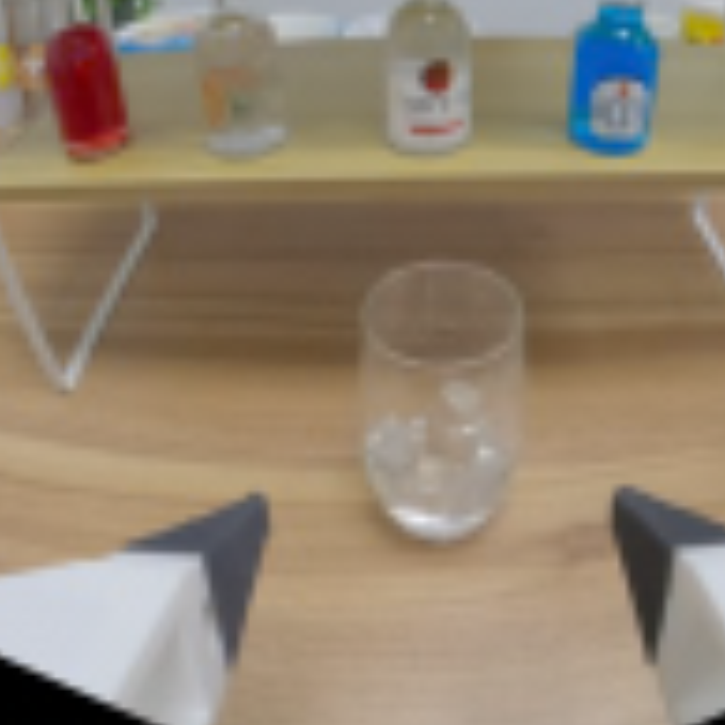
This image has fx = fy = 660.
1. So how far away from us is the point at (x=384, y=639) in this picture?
29.0 cm.
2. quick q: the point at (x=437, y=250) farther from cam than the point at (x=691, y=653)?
Yep.
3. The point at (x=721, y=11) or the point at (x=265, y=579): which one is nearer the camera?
The point at (x=265, y=579).
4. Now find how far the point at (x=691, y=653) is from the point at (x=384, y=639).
22.5 cm.
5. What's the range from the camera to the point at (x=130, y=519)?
34.3 cm.
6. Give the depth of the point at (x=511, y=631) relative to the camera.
28.6 cm.
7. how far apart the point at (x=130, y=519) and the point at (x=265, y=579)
8.4 cm.
